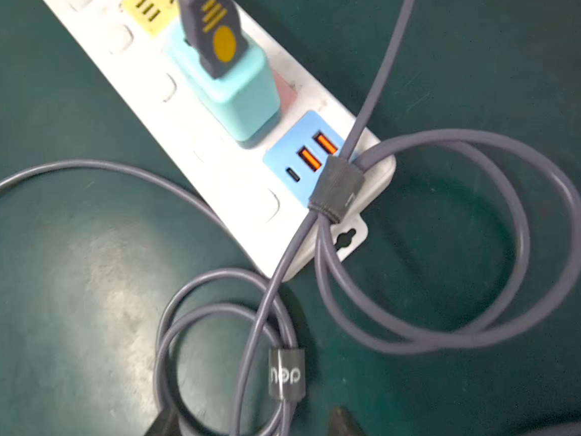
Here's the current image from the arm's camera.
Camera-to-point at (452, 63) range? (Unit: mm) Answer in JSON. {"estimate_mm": 204}
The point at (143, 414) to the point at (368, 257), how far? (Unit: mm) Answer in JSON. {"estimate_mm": 150}
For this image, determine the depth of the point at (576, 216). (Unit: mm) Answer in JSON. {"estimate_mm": 164}
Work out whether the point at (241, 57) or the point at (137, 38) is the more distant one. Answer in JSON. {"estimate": "point at (137, 38)"}
